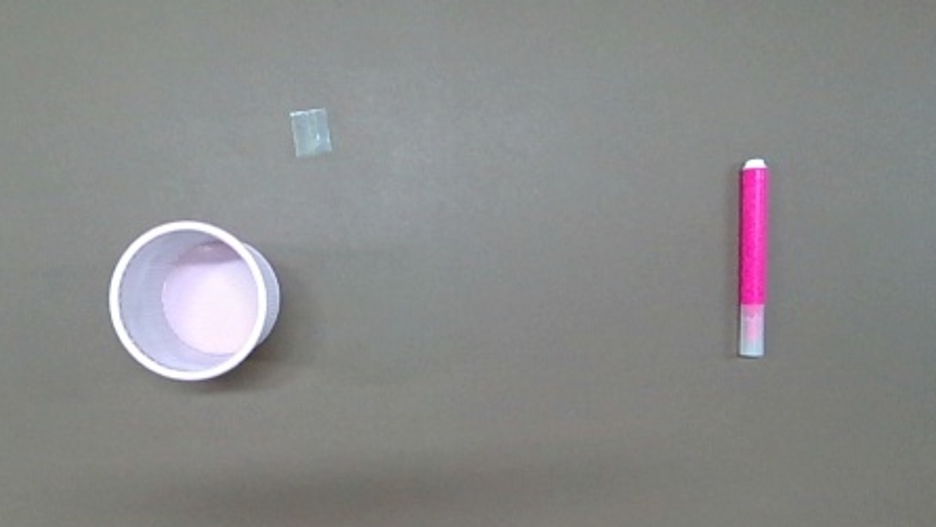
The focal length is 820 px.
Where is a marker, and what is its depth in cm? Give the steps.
Position in the image: (756, 259)
Opposite edges: (750, 358), (754, 160)
Size in the image = √((754 - 750)² + (358 - 160)²) = 198 px
True size ≈ 12.9 cm
Depth = focal length × true size / size in the image = 820 × 12.9 / 198 = 53.4 cm
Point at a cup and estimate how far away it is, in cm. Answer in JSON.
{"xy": [122, 299], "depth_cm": 46.3}
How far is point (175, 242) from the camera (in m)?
0.490
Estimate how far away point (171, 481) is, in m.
0.560
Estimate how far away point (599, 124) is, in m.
0.528
